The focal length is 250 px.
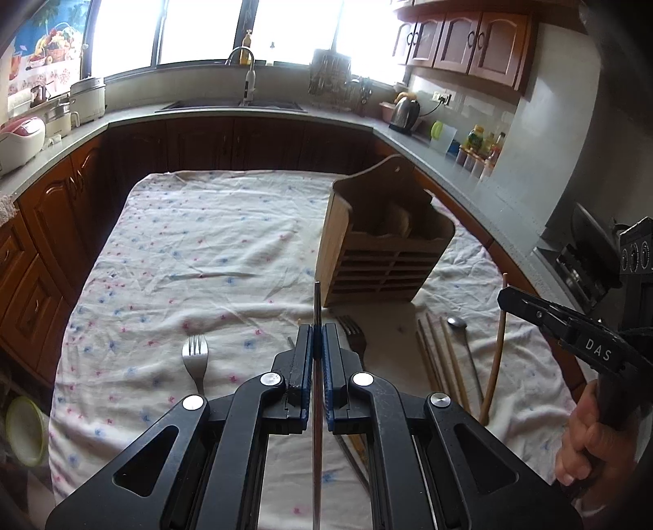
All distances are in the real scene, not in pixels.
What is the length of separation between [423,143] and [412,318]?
3.902ft

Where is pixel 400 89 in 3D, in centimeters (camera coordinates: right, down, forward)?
(66.8, -136.6, 149.7)

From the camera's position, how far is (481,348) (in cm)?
30.1

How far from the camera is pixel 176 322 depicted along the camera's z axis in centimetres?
25.2

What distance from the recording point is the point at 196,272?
315mm

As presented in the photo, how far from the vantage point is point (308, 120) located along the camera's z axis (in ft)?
3.541

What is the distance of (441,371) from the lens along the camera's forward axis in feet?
0.891

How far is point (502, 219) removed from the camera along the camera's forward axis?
589 millimetres

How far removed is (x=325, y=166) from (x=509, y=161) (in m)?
0.920

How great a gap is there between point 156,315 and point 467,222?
769 millimetres

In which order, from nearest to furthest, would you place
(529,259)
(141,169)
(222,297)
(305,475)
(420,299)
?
(305,475)
(222,297)
(420,299)
(529,259)
(141,169)

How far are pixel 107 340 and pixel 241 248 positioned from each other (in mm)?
232

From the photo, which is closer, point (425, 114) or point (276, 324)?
point (276, 324)

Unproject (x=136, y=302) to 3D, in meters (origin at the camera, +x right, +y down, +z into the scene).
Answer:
(-0.224, 0.044, 0.259)

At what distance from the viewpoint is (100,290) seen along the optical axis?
25.2cm

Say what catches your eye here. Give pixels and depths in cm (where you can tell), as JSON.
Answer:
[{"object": "spoon", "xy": [458, 323], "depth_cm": 32.6}, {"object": "lone fork", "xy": [195, 356], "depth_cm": 22.4}, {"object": "flowered tablecloth", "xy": [204, 252], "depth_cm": 34.5}, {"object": "wooden utensil holder", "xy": [384, 248], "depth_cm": 26.4}, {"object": "metal chopstick", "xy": [316, 301]}]

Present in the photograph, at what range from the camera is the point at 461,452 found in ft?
0.134

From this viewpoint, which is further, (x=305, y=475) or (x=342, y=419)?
(x=305, y=475)
